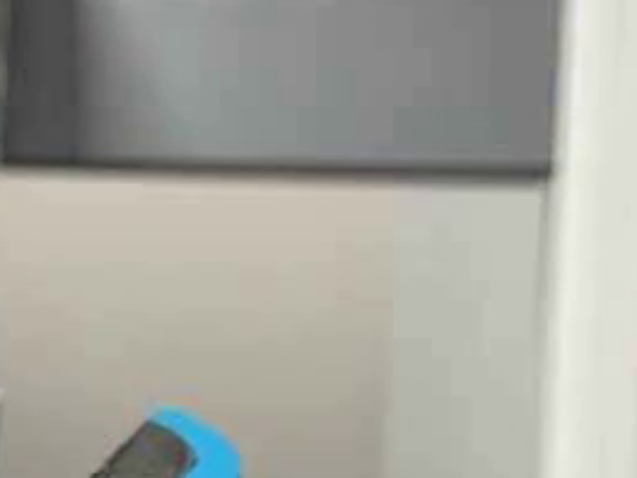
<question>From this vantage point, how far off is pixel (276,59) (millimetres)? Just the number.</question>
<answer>227</answer>
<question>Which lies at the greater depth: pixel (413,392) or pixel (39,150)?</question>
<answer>pixel (413,392)</answer>
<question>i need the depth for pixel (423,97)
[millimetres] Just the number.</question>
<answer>221</answer>
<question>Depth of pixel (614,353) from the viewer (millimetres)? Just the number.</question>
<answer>203</answer>
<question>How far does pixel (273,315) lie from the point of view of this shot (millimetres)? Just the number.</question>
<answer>874</answer>
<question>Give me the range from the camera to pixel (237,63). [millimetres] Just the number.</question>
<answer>228</answer>
